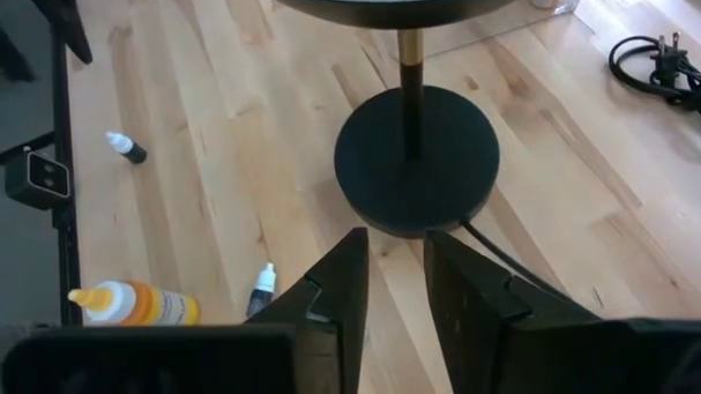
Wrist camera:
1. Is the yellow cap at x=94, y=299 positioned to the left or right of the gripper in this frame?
Going by the photo, left.
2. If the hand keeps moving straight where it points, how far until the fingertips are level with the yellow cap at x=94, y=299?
I'd say 10.6 centimeters.
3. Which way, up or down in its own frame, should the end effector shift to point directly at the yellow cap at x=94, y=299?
Go down.
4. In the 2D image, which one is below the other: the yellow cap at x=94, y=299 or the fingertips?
In the 2D image, the yellow cap at x=94, y=299 is below the fingertips.
